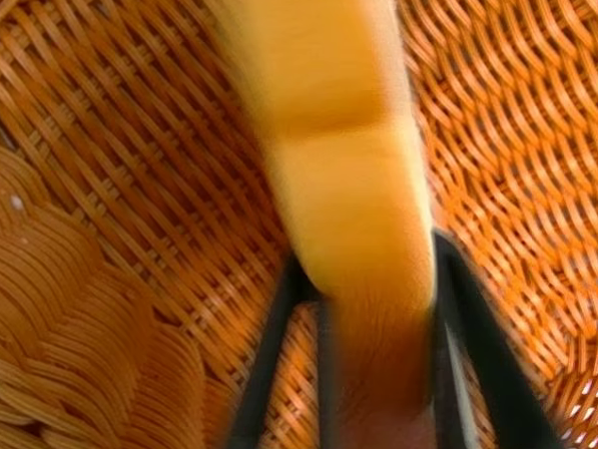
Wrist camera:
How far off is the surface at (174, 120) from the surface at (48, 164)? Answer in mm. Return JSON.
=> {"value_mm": 39}
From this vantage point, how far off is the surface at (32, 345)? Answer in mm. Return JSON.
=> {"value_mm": 127}
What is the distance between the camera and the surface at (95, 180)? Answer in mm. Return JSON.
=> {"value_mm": 190}
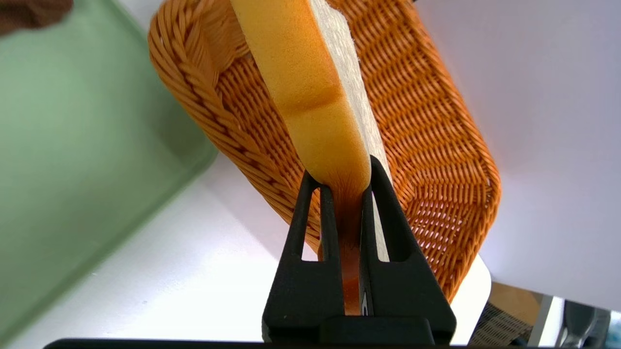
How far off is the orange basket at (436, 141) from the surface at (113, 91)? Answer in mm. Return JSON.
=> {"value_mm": 277}
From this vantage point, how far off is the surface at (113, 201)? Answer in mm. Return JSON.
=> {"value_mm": 212}
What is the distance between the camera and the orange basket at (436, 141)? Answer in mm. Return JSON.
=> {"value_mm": 311}
